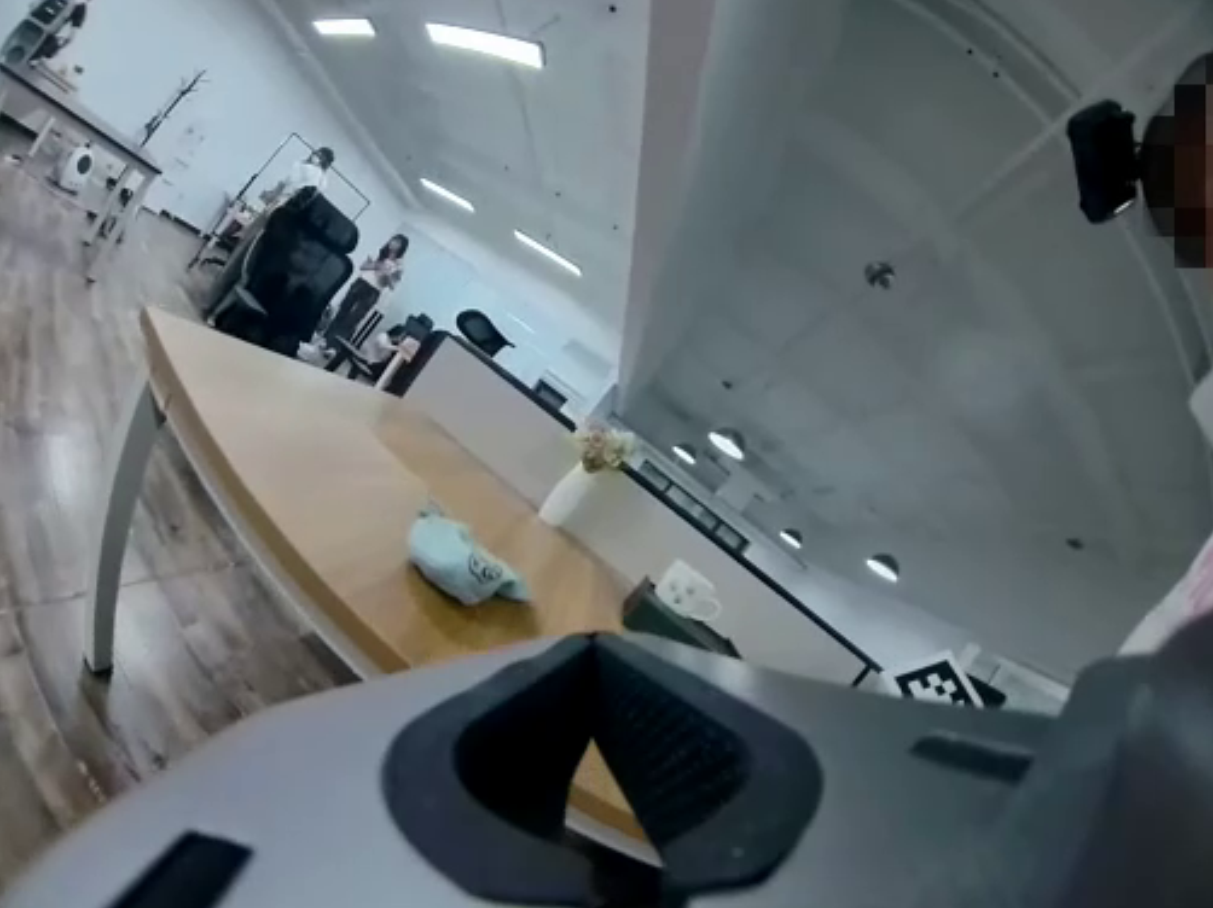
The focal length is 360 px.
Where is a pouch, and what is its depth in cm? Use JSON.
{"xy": [465, 559], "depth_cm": 34.2}
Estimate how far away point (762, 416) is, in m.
5.443
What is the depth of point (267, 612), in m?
0.834
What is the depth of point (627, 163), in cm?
302.5
